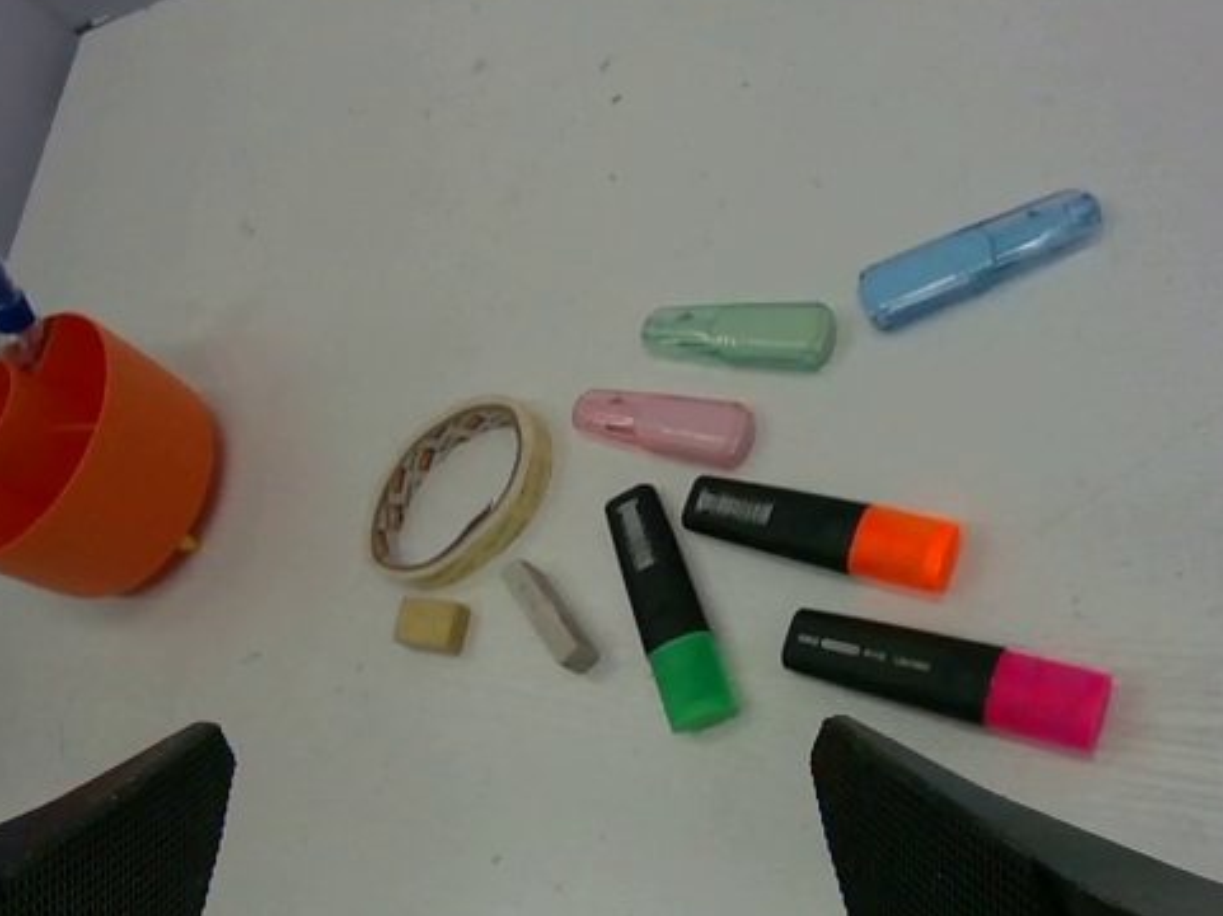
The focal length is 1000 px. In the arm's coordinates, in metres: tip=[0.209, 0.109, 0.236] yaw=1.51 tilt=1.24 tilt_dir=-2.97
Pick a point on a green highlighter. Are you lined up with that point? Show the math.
Green highlighter: pixel (733, 334)
Spot straight below the gripper: (912, 815)
Error right in the image ≈ -0.049 m
Error up in the image ≈ 0.196 m
Image right, in the arm's axes = (cos(yaw), sin(yaw)) = (cos(1.51), sin(1.51)) = (0.061, 0.998)
Image up, in the arm's axes = (-sin(yaw), cos(yaw)) = (-0.998, 0.061)
Move = error right * image right + error up * image up = -0.049 * (0.061, 0.998) + 0.196 * (-0.998, 0.061) = (-0.199, -0.037) m
New position = tip + move = (0.209, 0.109) + (-0.199, -0.037) = (0.010, 0.072) m
Length of the move = sqrt((-0.199)^2 + (-0.037)^2) = 0.202 m
Lined up (within 0.02 m)? 0.202 >= 0.02, so no
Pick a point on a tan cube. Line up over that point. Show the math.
Tan cube: pixel (428, 624)
Spot straight below the gripper: (912, 815)
Error right in the image ≈ -0.201 m
Error up in the image ≈ 0.092 m
Image right, in the arm's axes = (cos(yaw), sin(yaw)) = (cos(1.51), sin(1.51)) = (0.061, 0.998)
Image up, in the arm's axes = (-sin(yaw), cos(yaw)) = (-0.998, 0.061)
Move = error right * image right + error up * image up = -0.201 * (0.061, 0.998) + 0.092 * (-0.998, 0.061) = (-0.104, -0.195) m
New position = tip + move = (0.209, 0.109) + (-0.104, -0.195) = (0.105, -0.086) m
Length of the move = sqrt((-0.104)^2 + (-0.195)^2) = 0.221 m
Already lined up (within 0.02 m)? 0.221 >= 0.02, so no
